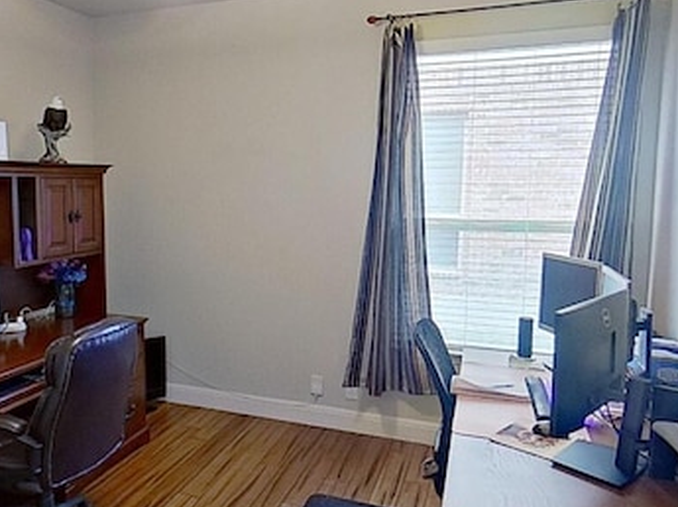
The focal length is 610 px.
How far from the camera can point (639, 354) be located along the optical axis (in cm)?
255

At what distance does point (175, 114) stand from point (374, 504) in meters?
2.62

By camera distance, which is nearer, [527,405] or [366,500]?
[527,405]

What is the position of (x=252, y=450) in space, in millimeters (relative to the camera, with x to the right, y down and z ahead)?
(-511, 1130, 3460)

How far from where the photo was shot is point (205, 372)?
4.04m

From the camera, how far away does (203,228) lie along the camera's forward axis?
394 centimetres

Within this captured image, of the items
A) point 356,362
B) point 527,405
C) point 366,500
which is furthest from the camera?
point 356,362

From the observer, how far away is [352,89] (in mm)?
3585

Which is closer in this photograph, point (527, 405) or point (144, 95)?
point (527, 405)

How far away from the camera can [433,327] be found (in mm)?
2558

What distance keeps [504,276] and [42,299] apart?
2651 millimetres

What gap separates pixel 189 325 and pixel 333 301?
103 cm

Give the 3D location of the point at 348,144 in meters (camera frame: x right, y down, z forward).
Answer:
(0.04, -0.65, 3.63)

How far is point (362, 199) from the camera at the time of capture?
11.9 feet

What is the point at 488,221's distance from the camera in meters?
3.50

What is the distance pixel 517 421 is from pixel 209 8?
301 centimetres

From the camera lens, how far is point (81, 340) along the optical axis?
81.9 inches

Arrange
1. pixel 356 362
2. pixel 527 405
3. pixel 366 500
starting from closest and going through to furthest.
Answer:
pixel 527 405
pixel 366 500
pixel 356 362

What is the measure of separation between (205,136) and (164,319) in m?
1.29

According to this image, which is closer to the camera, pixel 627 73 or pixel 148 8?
pixel 627 73

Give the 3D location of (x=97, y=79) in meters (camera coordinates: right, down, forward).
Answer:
(-1.70, -1.22, 4.02)

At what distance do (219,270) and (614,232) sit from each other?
2.25m

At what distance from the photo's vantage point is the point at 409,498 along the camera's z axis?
3.09 meters
